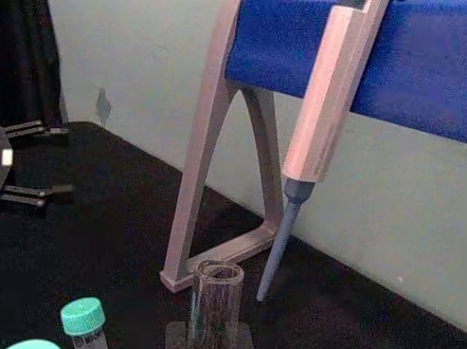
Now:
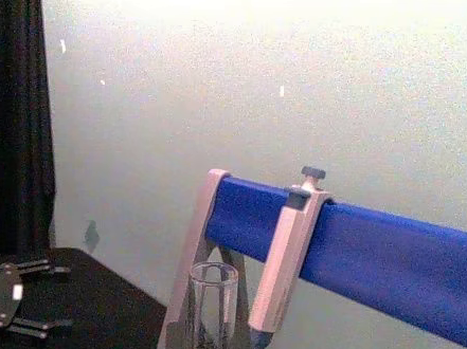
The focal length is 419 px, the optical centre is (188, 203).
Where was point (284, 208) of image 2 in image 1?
[334, 9]
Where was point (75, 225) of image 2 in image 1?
[85, 96]
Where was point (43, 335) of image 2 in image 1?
[41, 203]
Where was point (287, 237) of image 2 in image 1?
[337, 51]
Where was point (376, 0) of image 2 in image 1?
out of view
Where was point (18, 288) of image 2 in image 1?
[8, 153]
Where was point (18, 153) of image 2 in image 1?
[11, 15]
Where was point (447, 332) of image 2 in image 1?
out of view
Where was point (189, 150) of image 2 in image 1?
out of view
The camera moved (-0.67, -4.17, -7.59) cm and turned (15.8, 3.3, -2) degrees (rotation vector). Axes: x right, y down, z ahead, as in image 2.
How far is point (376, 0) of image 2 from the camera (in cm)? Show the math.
In image 1: out of view, so can't triangulate
Depth by eye ≈ 39.6 cm
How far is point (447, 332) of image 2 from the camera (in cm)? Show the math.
In image 1: out of view, so can't triangulate
Depth by eye ≈ 25.7 cm
